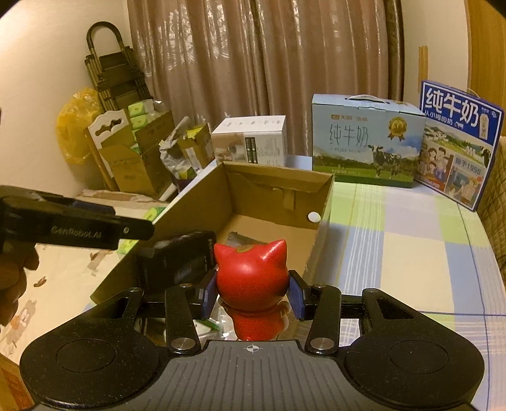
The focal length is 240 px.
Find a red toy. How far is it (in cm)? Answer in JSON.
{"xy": [252, 277], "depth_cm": 11.3}
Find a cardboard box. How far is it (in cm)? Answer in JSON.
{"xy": [366, 139], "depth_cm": 47.1}
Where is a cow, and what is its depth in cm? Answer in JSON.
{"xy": [378, 156], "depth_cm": 48.7}
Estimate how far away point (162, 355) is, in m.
0.052
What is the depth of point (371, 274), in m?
0.352
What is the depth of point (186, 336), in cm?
6.0
